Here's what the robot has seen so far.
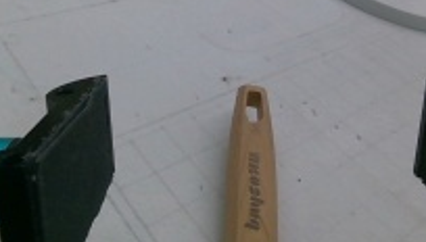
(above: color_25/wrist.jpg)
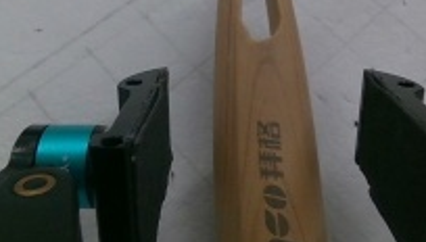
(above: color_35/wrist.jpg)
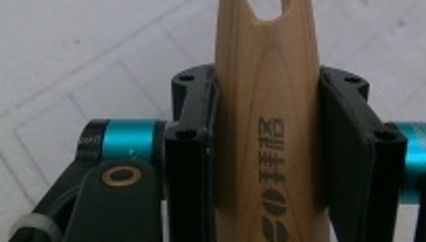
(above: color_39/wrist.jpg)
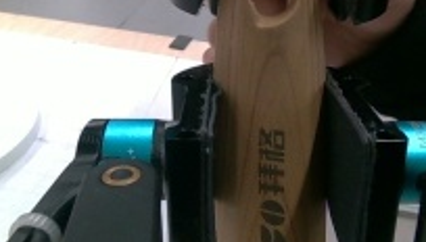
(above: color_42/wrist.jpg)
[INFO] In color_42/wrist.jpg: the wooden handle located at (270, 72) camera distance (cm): 8.3
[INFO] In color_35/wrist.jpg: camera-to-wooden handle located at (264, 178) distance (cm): 9.5
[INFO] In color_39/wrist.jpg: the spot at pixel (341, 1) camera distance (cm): 17.0
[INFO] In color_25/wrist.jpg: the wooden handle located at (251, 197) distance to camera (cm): 19.8
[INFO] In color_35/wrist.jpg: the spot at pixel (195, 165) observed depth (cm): 12.0
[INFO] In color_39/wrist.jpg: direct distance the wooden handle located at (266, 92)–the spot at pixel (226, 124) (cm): 1.0
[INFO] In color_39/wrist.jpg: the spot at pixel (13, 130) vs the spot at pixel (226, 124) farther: spot at pixel (13, 130)
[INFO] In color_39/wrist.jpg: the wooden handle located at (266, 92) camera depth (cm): 8.3
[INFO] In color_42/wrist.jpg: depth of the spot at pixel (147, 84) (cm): 47.6
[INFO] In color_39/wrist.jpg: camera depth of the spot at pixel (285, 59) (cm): 8.4
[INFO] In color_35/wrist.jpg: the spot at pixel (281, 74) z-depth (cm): 10.4
